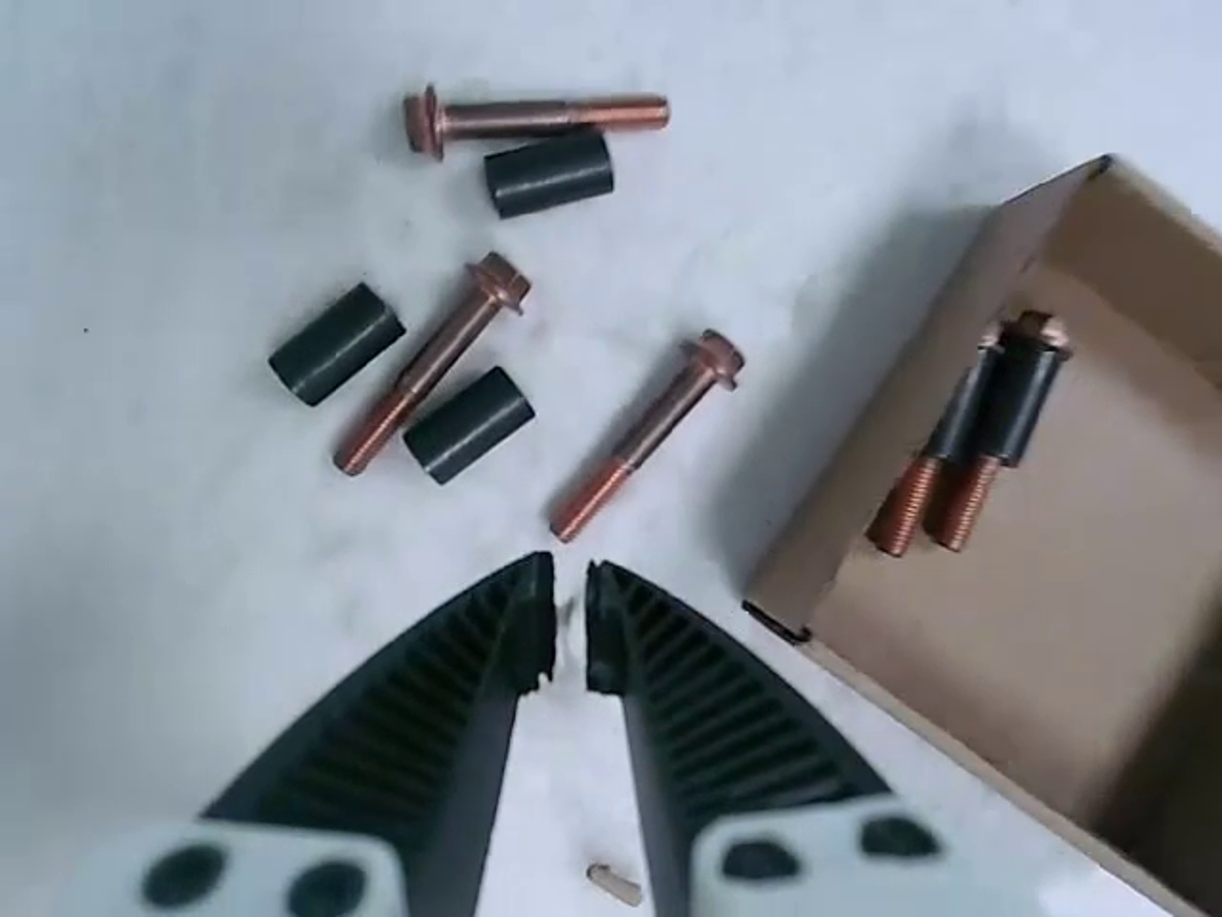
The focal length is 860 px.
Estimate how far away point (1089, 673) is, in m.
0.268
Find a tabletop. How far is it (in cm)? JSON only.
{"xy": [174, 575], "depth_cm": 24.0}
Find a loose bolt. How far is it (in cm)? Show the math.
Location: (648, 436)
Edges: (557, 508), (731, 344)
Size in pixels = √((731 - 557)² + (508 - 344)²) = 239 px
Physical size ≈ 6.9 cm
Depth = focal length × physical size / size in pixels = 860 × 6.9 / 239 = 24.8 cm
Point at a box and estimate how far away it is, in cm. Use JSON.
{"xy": [993, 652], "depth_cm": 26.4}
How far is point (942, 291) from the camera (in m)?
0.266
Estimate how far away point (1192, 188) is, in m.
0.276
